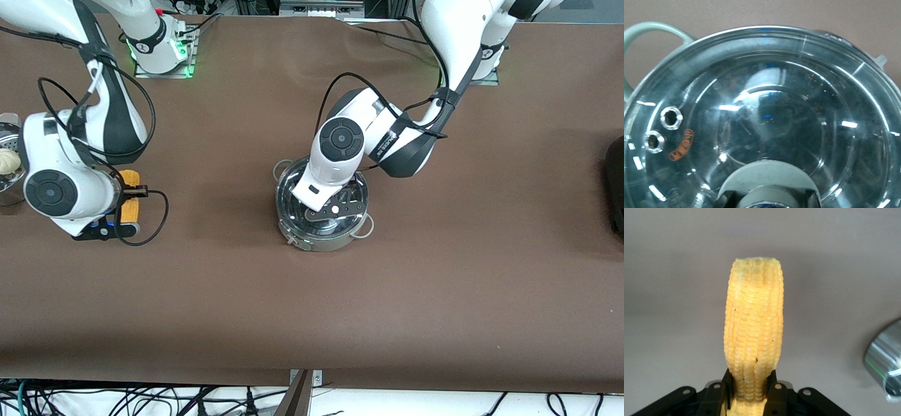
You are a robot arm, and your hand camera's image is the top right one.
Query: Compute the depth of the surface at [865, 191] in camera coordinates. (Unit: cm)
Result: 19.8 centimetres
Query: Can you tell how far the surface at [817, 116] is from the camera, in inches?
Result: 8.3 inches
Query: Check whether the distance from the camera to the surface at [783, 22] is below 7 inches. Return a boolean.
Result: False
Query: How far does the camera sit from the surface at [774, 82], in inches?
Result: 8.0 inches
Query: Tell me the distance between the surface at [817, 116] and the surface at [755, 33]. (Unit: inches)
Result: 3.7 inches
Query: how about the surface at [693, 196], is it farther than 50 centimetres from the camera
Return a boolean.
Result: False
